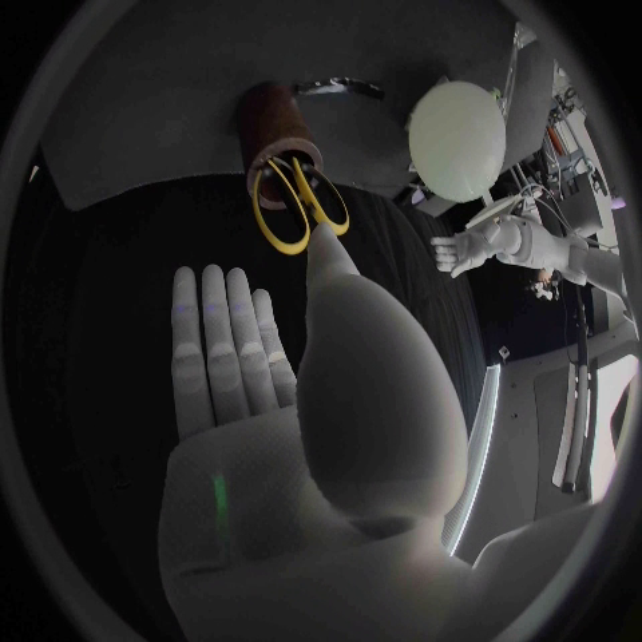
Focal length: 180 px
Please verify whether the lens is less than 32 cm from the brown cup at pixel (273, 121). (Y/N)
Y.
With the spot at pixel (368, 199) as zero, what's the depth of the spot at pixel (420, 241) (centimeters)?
29.7 cm.
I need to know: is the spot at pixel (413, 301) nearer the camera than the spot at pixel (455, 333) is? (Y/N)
Y.
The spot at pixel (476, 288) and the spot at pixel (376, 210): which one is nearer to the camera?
The spot at pixel (376, 210).
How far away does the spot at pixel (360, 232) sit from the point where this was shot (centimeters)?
85.9 cm.
